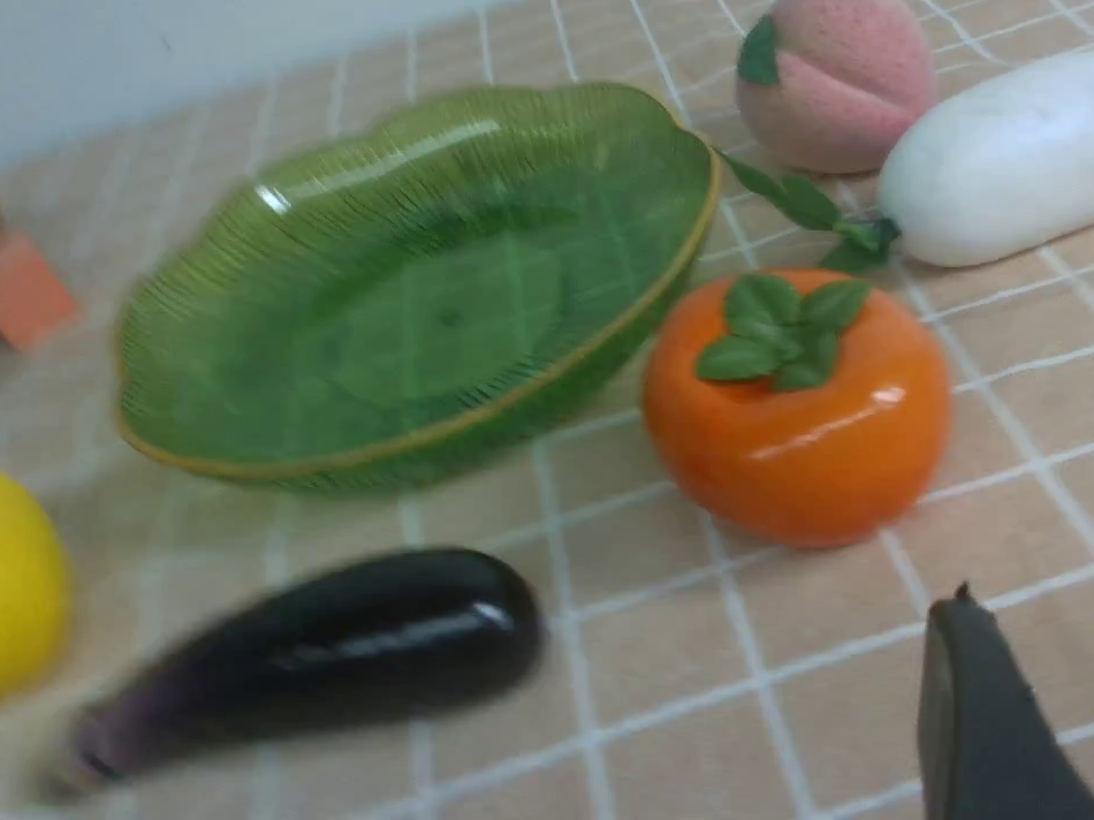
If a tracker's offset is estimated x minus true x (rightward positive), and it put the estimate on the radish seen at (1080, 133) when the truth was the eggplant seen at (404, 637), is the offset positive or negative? Positive.
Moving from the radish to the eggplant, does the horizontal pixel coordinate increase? No.
